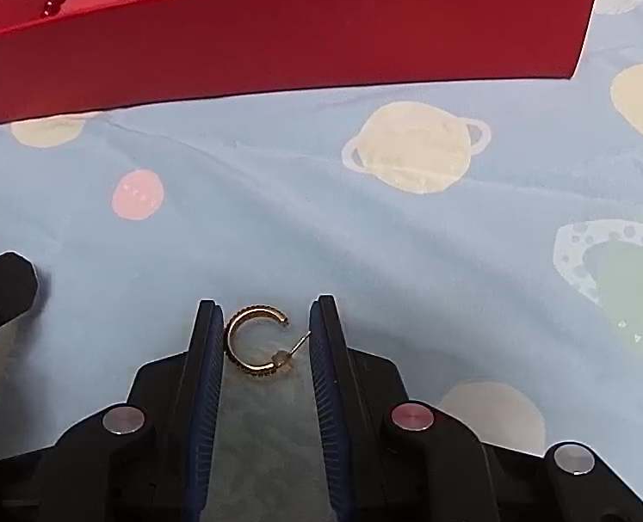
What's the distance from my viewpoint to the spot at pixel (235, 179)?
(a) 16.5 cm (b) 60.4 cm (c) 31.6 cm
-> (a) 16.5 cm
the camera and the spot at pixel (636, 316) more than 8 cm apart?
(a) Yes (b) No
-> (a) Yes
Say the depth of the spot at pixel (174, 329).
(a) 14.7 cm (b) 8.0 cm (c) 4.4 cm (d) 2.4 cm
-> (a) 14.7 cm
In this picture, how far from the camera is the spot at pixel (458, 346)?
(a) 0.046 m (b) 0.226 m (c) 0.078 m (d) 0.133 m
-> (d) 0.133 m
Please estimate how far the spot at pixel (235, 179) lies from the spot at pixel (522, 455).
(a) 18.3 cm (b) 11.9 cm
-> (b) 11.9 cm
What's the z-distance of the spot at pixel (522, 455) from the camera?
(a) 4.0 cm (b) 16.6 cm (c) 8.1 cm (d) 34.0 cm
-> (c) 8.1 cm
